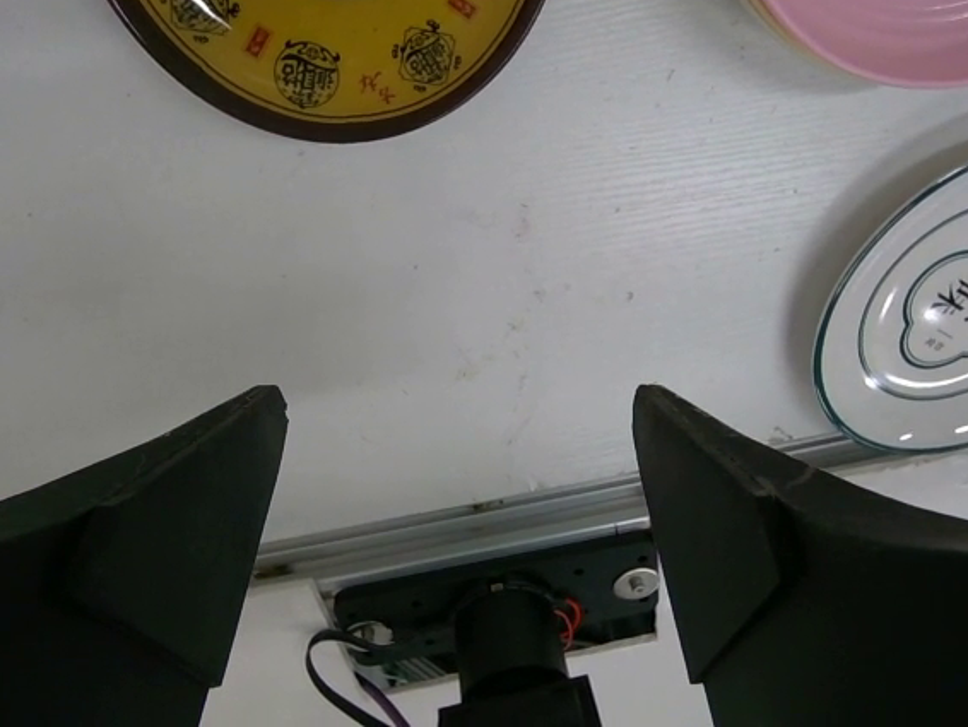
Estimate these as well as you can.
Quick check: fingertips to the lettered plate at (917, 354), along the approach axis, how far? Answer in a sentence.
Moving straight along its axis, the tool tip reaches the level of the lettered plate at (917, 354) after 12.9 cm.

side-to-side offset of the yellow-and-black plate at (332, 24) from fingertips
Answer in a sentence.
In the left-right direction, the yellow-and-black plate at (332, 24) is displaced from the claw by 4.5 cm left.

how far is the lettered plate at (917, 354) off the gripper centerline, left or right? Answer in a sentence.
The left-right offset of the lettered plate at (917, 354) with respect to the end effector is 24.0 cm right.

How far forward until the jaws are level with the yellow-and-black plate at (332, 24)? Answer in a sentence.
Looking down the gripper's axis, the fingertips are behind the yellow-and-black plate at (332, 24) by 14.5 cm.

